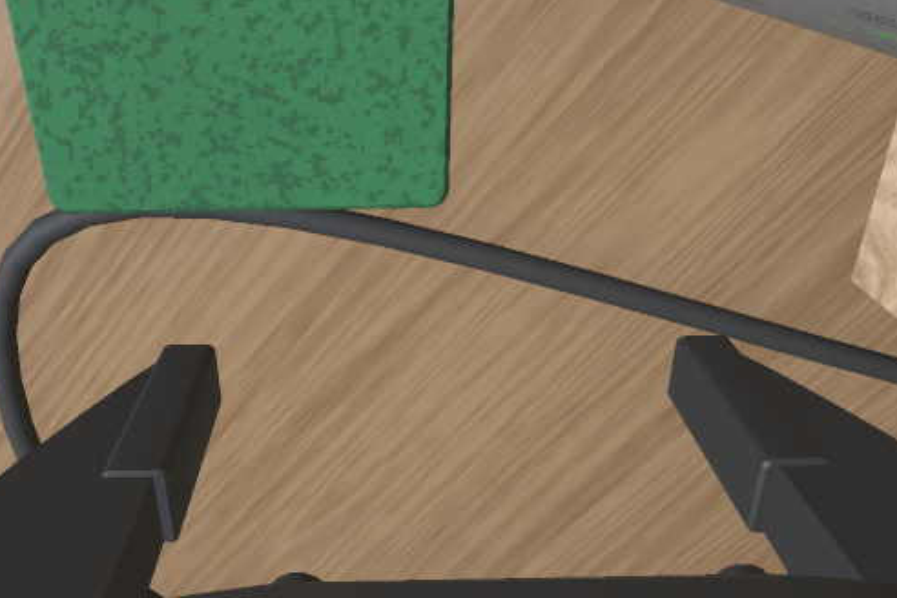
The left/right gap between the gripper fingers and the spot at pixel 469,442 measures 1.2 centimetres right.
The left/right gap between the gripper fingers and the spot at pixel 157,288 measures 6.2 centimetres left.
